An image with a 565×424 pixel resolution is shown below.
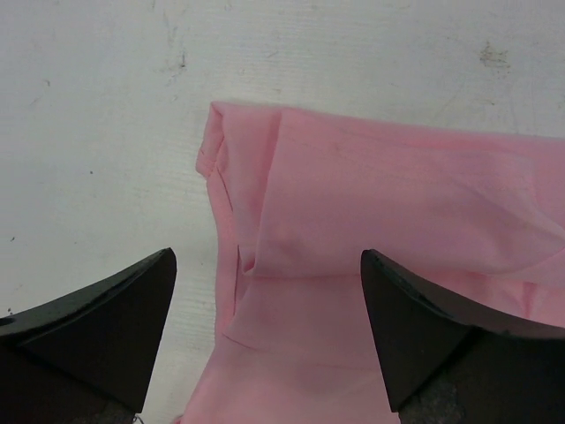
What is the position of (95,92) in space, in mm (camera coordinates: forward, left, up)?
(233, 125, 84)

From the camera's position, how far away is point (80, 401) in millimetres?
79

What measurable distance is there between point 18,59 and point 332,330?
0.281 meters

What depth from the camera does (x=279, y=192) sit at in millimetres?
196

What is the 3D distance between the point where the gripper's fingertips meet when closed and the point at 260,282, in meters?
0.068

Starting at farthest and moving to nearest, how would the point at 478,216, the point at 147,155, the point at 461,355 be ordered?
the point at 147,155
the point at 478,216
the point at 461,355

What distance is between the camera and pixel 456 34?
208mm

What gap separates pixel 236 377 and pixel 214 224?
9.9 centimetres

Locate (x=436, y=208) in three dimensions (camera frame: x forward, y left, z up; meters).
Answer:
(0.199, -0.090, 0.004)

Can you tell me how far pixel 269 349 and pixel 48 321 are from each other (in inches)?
6.49

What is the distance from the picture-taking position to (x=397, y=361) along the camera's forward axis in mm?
105

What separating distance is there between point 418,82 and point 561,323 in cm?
16.7

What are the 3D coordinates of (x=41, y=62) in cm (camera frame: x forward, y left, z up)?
(23.6, 16.5, 10.6)

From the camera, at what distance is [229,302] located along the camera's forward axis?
0.224 metres

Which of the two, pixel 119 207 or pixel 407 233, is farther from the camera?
pixel 119 207

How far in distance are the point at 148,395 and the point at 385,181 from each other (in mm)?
208

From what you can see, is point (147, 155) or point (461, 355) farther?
point (147, 155)

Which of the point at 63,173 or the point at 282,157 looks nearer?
the point at 282,157

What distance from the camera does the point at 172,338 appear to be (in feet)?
0.753

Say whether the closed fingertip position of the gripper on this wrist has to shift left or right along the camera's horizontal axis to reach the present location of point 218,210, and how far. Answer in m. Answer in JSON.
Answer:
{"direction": "left", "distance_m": 0.035}

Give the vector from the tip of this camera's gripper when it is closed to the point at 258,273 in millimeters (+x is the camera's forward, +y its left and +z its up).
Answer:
(53, 8, -16)

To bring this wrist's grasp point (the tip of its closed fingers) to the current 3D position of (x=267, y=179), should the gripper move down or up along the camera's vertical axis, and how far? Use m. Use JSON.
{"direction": "up", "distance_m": 0.038}

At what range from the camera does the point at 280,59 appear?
220 mm

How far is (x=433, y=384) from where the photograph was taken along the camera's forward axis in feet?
0.262

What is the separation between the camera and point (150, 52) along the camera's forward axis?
22.8 cm

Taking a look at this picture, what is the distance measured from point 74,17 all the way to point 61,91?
0.051 meters

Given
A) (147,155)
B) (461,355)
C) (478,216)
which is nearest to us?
(461,355)
